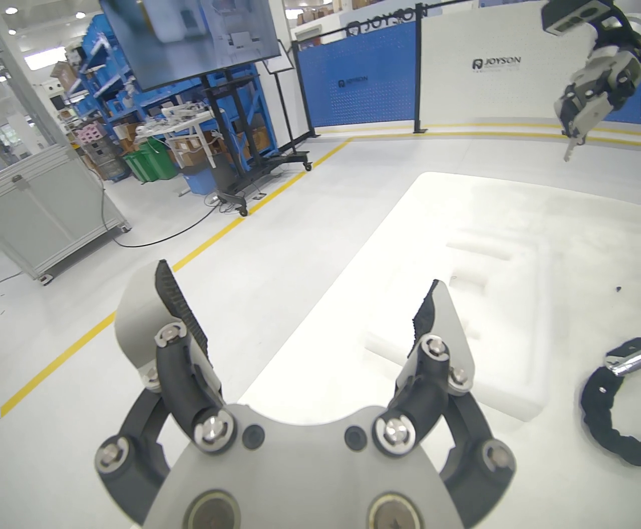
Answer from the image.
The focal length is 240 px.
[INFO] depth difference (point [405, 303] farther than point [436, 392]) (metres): 0.28
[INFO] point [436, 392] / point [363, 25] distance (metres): 3.67
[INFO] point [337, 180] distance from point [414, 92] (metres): 1.48
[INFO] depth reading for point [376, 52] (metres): 2.53
